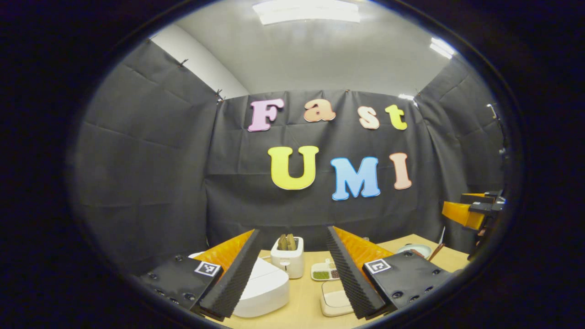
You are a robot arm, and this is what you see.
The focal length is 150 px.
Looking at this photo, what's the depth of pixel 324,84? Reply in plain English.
Around 2.52 m.
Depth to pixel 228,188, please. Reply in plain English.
0.99 m.
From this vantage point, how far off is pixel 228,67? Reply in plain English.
Around 2.04 m.
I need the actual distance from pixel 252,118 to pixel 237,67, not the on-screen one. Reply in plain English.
Roughly 2.10 m in a straight line.
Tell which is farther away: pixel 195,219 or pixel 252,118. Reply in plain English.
That would be pixel 252,118.
